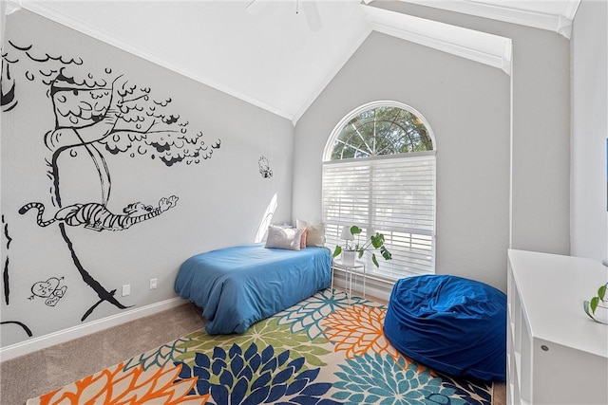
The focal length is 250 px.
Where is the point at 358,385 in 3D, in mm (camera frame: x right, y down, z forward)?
(380, 1277, 1718)

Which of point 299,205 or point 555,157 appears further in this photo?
point 299,205

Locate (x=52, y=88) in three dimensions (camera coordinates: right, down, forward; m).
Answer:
(-2.08, -0.94, 2.04)

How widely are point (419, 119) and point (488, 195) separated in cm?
117

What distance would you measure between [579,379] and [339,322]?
2207mm

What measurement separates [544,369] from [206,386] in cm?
186

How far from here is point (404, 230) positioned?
309 cm

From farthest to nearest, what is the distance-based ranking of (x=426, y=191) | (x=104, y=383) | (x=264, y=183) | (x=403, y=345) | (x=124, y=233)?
(x=264, y=183) → (x=426, y=191) → (x=124, y=233) → (x=403, y=345) → (x=104, y=383)

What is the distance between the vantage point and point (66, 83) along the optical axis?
2.11m

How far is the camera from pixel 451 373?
5.91ft

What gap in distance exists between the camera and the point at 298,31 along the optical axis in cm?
300

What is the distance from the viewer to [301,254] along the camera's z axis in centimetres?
305

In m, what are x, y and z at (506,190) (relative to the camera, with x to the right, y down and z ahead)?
(1.99, -0.12, 2.42)

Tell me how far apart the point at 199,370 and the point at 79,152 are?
2104 millimetres

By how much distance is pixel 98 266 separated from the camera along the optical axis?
90.3 inches

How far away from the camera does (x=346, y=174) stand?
11.9 feet

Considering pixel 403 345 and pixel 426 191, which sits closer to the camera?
pixel 403 345

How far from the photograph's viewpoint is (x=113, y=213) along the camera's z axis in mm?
2373

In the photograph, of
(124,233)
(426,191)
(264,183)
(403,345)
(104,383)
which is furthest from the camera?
(264,183)

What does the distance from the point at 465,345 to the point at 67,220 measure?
11.0 feet

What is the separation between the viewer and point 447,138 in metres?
2.77

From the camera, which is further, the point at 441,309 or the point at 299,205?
the point at 299,205

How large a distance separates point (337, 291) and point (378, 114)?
252 centimetres
